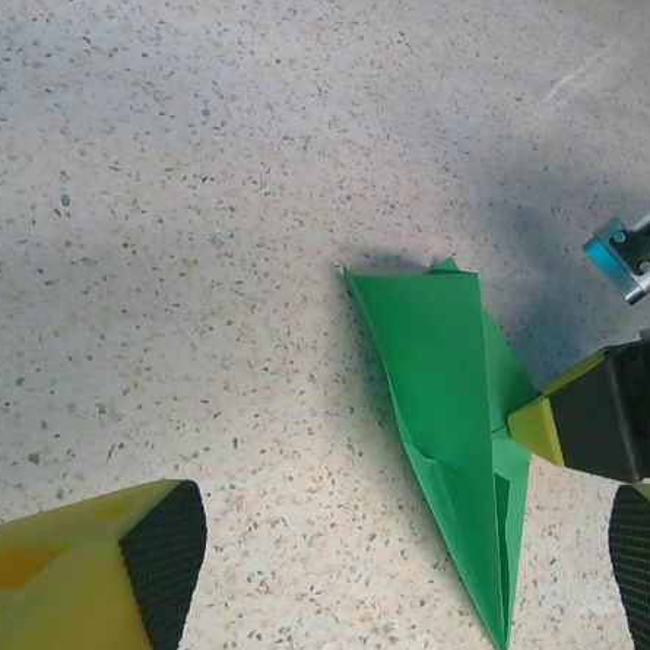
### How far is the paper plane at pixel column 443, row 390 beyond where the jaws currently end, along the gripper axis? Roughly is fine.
About 6 inches along the axis.

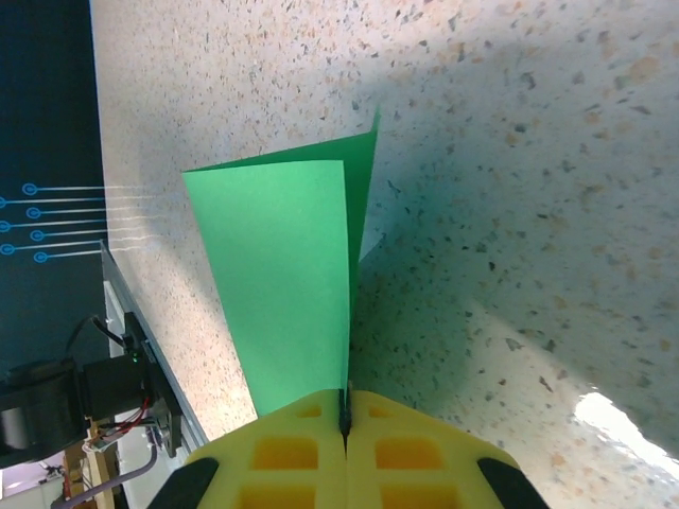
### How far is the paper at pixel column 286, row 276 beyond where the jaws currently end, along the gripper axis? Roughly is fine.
About 1 inch along the axis.

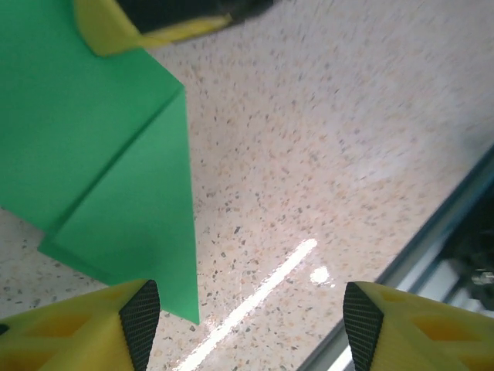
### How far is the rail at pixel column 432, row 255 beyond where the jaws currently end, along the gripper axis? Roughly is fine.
About 5 inches along the axis.

